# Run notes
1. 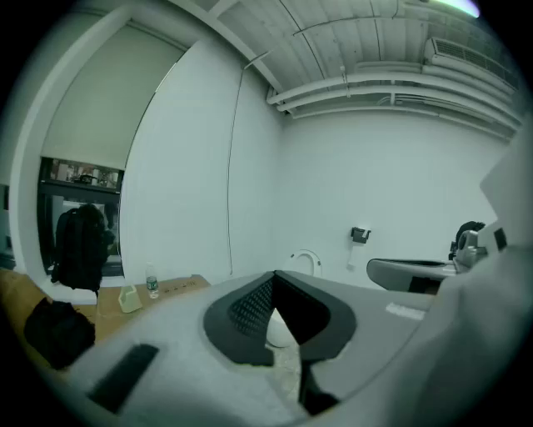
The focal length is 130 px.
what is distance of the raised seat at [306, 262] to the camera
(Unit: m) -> 1.08 m.
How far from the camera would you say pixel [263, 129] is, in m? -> 1.29 m.
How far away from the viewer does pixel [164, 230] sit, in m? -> 0.69 m.
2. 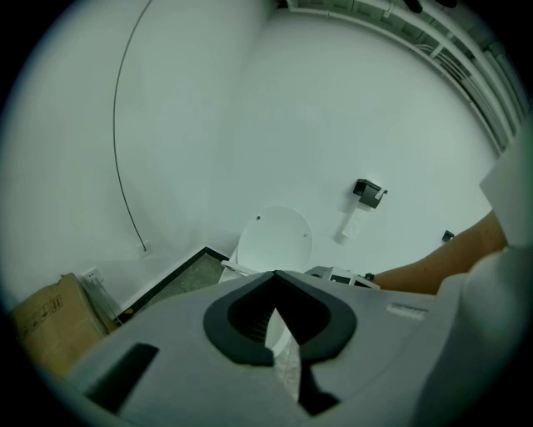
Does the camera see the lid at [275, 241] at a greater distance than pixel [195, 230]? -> No.
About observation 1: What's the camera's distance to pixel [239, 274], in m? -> 1.33 m.
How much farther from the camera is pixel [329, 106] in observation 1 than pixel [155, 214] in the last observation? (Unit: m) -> 0.63 m.
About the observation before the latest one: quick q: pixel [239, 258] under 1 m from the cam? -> No.
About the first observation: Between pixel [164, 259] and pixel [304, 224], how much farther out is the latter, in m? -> 0.69 m.
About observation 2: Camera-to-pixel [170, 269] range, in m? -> 0.76 m.
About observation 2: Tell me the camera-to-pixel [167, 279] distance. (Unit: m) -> 0.72 m.
